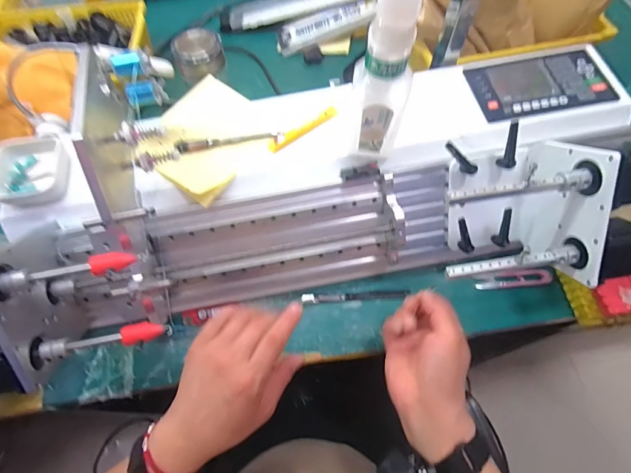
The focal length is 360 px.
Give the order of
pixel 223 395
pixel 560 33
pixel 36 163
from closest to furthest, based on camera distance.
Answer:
pixel 223 395, pixel 36 163, pixel 560 33

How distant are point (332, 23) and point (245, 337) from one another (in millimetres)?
651

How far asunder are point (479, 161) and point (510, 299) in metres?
0.20

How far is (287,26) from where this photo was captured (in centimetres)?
74.6

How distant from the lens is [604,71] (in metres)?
0.49

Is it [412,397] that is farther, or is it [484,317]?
[484,317]

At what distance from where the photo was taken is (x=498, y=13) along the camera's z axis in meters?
0.55

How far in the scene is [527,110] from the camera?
46.6cm

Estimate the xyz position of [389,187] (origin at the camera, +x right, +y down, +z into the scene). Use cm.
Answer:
(8.7, -5.8, 43.4)

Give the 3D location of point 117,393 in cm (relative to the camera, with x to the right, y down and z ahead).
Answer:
(-25.6, 20.3, 45.2)

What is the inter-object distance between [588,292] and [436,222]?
202 mm

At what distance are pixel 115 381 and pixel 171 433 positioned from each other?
171 mm

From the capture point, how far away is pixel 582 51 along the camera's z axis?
50.7 centimetres

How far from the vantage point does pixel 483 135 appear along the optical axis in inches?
18.16

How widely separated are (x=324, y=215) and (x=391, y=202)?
0.266ft

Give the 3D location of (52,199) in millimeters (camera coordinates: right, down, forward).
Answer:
(-316, -44, 416)

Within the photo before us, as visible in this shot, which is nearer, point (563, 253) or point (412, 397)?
point (412, 397)

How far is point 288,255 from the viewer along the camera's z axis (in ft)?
1.46

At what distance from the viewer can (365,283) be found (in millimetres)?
517

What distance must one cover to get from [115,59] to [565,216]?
0.51 meters

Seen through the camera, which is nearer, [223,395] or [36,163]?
[223,395]

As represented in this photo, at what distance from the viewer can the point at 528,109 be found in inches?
18.37

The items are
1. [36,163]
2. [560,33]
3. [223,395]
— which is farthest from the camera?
[560,33]
